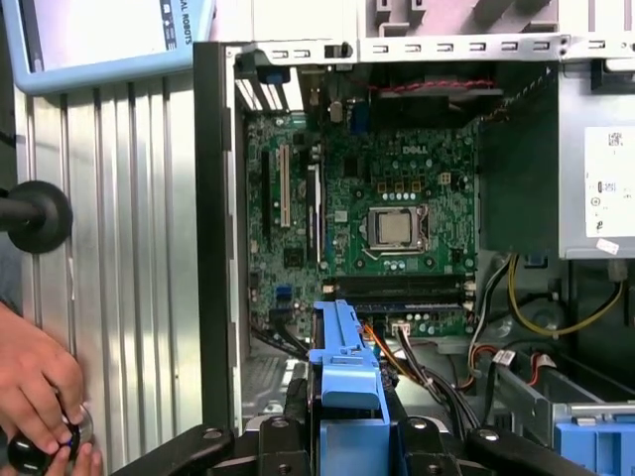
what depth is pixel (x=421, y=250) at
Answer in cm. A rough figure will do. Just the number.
42

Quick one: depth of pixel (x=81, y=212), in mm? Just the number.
450

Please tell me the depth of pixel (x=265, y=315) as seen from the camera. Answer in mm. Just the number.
426

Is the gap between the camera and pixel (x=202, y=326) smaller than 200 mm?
no

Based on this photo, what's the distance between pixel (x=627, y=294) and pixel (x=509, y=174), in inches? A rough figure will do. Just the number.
5

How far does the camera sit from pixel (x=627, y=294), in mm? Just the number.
286

